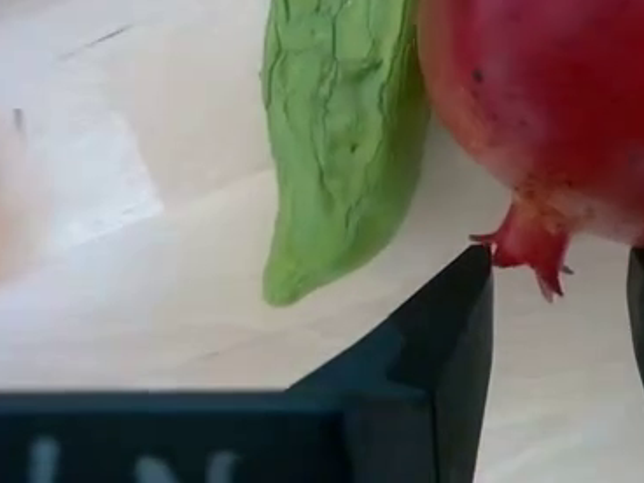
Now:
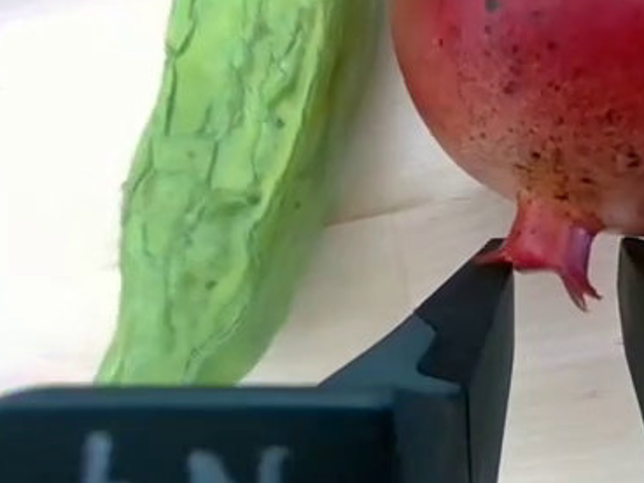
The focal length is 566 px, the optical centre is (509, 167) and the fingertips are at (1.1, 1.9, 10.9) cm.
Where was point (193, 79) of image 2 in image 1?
out of view
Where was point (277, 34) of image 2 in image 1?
out of view
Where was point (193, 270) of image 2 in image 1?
[336, 136]
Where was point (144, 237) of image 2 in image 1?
[287, 115]
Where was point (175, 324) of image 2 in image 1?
[330, 188]
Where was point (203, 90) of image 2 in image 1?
out of view
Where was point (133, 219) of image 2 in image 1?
[275, 100]
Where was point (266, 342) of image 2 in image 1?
[408, 200]
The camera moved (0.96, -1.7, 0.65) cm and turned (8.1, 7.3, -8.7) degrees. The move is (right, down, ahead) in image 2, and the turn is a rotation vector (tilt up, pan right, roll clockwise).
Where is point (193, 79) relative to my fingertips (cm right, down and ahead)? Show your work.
Match in image 1: out of view, so can't triangulate
Estimated depth ≈ 11.3 cm
Right of the camera = (x − centre x) × depth / focal length = (193 − 509) × 11.3 / 566 = -6.3 cm
Down from the camera = (y − centre y) × depth / focal length = (79 − 167) × 11.3 / 566 = -1.8 cm
Offset = (right, down, depth) − fingertips = (-6.3, -1.8, 11.3) − (1.1, 1.9, 10.9) = (-7.4, -3.7, 0.4) cm
Would closing now pinch that exact spot? no
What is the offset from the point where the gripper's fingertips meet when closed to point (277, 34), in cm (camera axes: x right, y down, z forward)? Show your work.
Match in image 1: out of view, so can't triangulate
Estimated depth ≈ 11.3 cm
Right of the camera = (x − centre x) × depth / focal length = (277 − 509) × 11.3 / 566 = -4.6 cm
Down from the camera = (y − centre y) × depth / focal length = (34 − 167) × 11.3 / 566 = -2.7 cm
Offset = (right, down, depth) − fingertips = (-4.6, -2.7, 11.3) − (1.1, 1.9, 10.9) = (-5.7, -4.6, 0.4) cm
Would closing now pinch that exact spot? no
